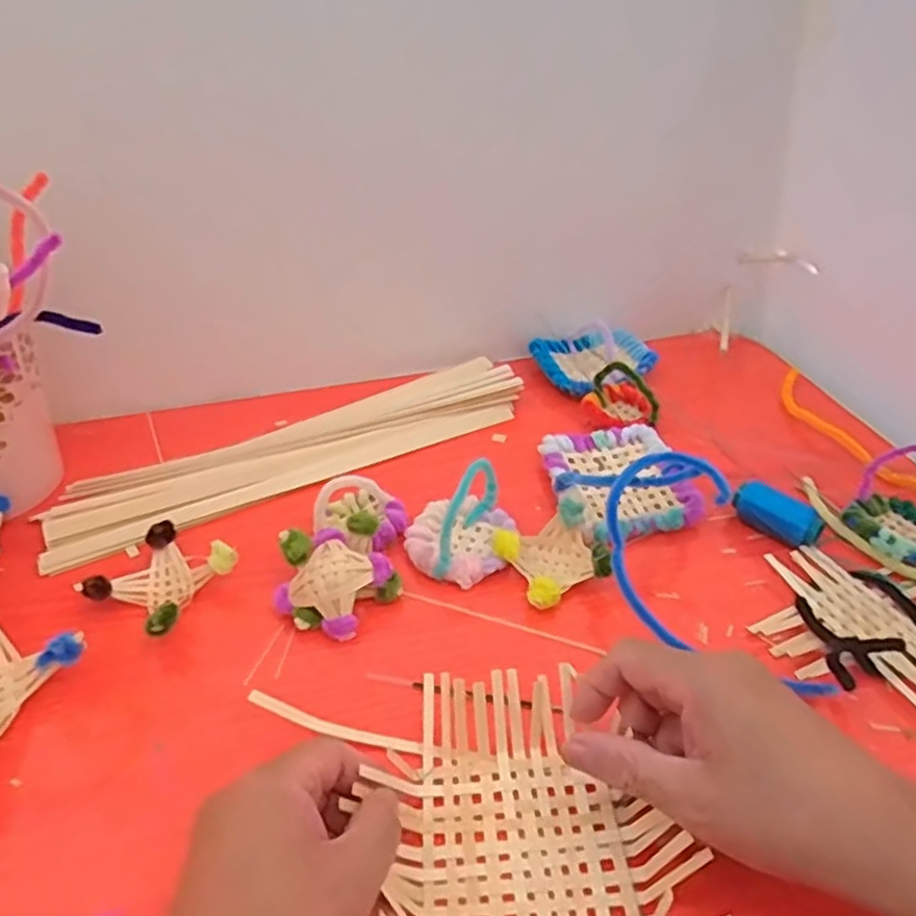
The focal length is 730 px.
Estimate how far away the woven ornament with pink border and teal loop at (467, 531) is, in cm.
45.5
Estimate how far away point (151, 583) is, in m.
0.421
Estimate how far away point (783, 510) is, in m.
0.463
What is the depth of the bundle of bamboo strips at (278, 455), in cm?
54.8
